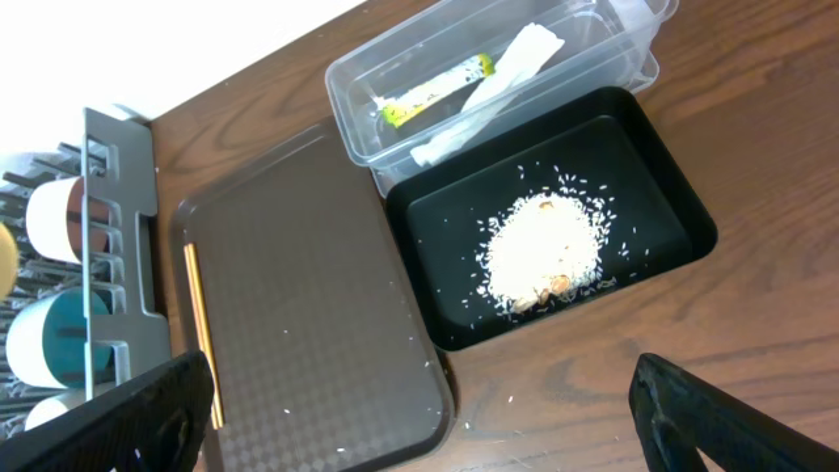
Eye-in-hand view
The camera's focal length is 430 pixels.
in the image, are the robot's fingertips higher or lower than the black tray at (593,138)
lower
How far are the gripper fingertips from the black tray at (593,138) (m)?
0.419 metres
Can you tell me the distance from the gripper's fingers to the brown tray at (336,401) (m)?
0.405 metres
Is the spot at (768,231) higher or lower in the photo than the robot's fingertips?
higher
